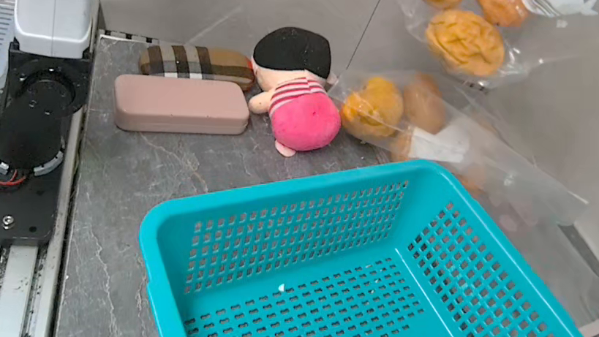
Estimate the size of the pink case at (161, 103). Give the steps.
Actual span ≈ 15.8 cm
Edges: (115, 102), (246, 107)
Apparent span = √((246 − 115)² + (107 − 102)²) = 131 px
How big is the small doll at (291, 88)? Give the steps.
Actual span ≈ 16.6 cm
Edges: (282, 28), (300, 149)
Apparent span = √((300 − 282)² + (149 − 28)²) = 122 px
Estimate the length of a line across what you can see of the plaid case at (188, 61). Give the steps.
Actual span ≈ 14.8 cm
Edges: (141, 54), (252, 72)
Apparent span = √((252 − 141)² + (72 − 54)²) = 112 px
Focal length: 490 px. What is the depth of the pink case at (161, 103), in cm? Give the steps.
Distance from the camera = focal length × actual span / apparent span = 490 × 15.8 / 131 = 59.1 cm
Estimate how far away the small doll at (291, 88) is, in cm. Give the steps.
Distance from the camera = focal length × actual span / apparent span = 490 × 16.6 / 122 = 66.7 cm
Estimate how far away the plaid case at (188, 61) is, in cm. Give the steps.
Distance from the camera = focal length × actual span / apparent span = 490 × 14.8 / 112 = 64.8 cm
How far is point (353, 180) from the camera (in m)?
0.486
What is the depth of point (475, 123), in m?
0.668
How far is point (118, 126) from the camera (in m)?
0.576
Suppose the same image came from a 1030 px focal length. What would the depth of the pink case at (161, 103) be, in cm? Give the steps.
Distance from the camera = focal length × actual span / apparent span = 1030 × 15.8 / 131 = 124.2 cm
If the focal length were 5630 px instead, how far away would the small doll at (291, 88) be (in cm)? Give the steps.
Distance from the camera = focal length × actual span / apparent span = 5630 × 16.6 / 122 = 766.0 cm
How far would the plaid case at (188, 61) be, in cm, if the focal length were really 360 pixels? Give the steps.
Distance from the camera = focal length × actual span / apparent span = 360 × 14.8 / 112 = 47.6 cm
